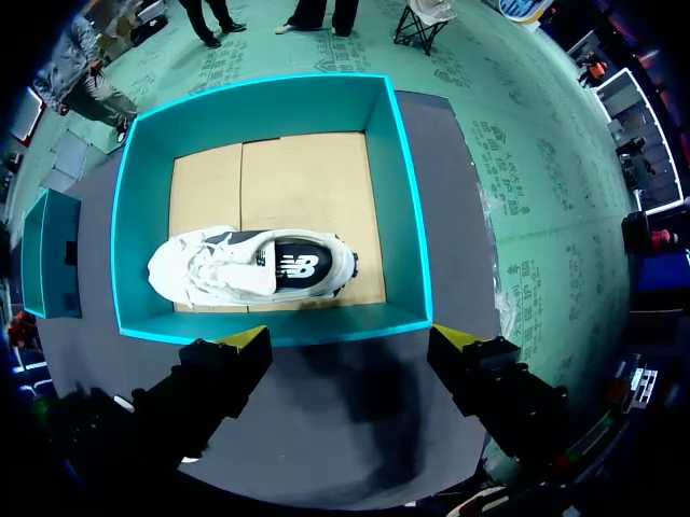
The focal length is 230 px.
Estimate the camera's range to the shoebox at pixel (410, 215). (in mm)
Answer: Roughly 230 mm.
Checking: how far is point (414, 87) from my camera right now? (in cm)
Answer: Roughly 131.1 cm.
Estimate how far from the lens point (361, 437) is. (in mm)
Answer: Roughly 310 mm.
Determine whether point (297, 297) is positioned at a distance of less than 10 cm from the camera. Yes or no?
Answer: No.
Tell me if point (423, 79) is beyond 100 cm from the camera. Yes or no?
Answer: Yes.
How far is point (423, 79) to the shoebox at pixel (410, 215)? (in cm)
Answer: Roughly 175.4 cm.
